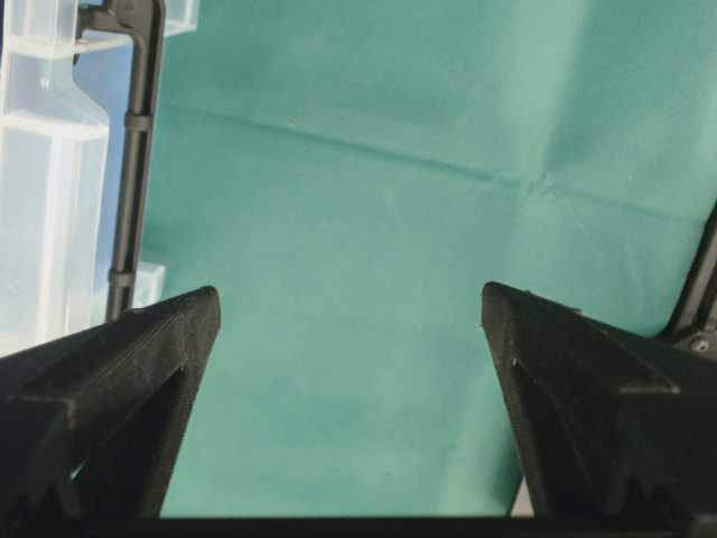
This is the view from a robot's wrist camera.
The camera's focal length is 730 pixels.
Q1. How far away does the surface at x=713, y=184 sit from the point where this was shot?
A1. I'd say 0.370 m.

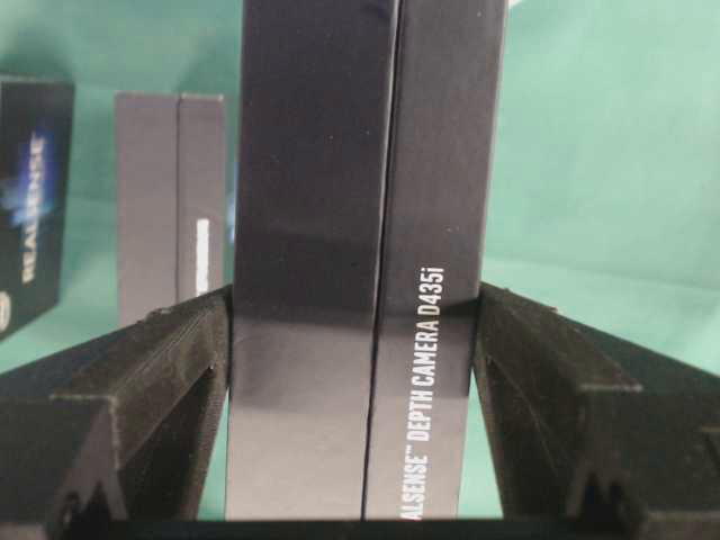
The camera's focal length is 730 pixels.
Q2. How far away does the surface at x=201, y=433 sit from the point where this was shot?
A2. I'd say 0.132 m.

